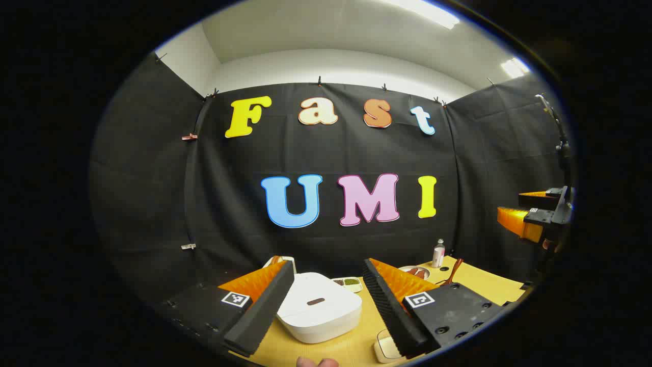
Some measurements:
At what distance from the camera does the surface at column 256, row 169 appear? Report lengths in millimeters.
819
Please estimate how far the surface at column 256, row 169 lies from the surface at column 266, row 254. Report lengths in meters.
0.535
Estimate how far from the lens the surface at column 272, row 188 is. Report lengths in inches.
32.0
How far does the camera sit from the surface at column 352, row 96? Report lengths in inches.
33.8
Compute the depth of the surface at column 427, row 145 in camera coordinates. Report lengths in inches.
33.7
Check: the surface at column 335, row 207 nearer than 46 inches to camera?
Yep.
